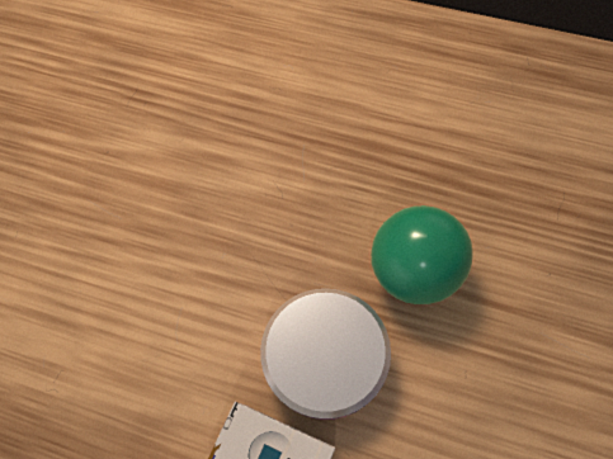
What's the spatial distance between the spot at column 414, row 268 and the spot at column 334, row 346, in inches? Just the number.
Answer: 2.8
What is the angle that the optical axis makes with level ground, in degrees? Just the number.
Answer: 67
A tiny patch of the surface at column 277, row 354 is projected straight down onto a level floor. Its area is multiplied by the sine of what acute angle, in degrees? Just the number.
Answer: 90
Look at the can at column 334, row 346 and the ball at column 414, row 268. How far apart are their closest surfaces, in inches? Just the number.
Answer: 0.6
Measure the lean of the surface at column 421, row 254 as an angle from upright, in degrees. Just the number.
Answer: 69
